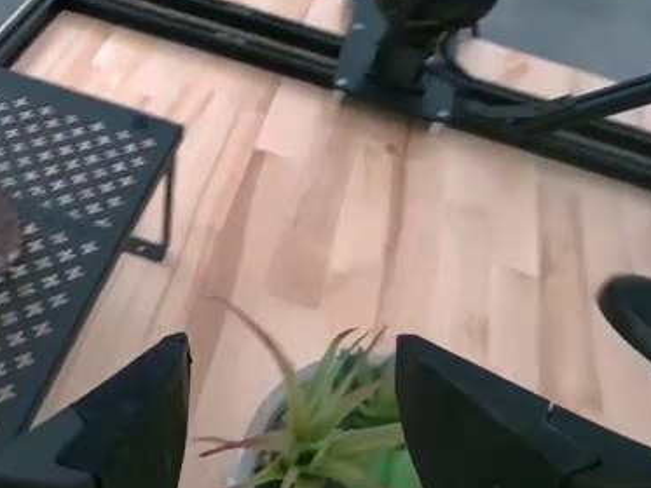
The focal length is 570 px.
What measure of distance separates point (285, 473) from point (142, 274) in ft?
0.822

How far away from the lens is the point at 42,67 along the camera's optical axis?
52.4 centimetres

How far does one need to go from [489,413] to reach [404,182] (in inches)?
19.32

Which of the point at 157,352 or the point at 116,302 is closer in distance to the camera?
the point at 157,352

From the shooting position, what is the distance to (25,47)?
53.0 centimetres

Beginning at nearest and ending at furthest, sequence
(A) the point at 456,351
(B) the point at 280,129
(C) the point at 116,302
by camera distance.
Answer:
1. (C) the point at 116,302
2. (A) the point at 456,351
3. (B) the point at 280,129

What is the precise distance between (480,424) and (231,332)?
351 millimetres

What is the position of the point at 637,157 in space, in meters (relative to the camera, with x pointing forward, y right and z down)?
(0.652, 0.327, -0.091)

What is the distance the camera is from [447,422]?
8.6 centimetres

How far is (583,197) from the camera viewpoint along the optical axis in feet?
2.009

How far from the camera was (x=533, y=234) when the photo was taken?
56.1cm

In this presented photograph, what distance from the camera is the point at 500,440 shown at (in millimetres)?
73

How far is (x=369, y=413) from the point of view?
0.789ft

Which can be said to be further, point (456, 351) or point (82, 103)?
point (456, 351)

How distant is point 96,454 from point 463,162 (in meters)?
0.570

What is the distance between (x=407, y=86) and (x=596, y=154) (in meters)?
0.210

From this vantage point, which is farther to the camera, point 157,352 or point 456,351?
point 456,351

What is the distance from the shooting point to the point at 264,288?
44.4 centimetres

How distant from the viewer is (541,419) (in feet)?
0.243

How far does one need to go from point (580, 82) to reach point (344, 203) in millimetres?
395

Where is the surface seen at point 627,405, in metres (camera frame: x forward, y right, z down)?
(0.473, 0.234, 0.127)

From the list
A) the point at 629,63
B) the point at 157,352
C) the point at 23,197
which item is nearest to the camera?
the point at 157,352

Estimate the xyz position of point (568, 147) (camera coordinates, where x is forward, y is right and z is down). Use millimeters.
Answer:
(627, 247, -99)
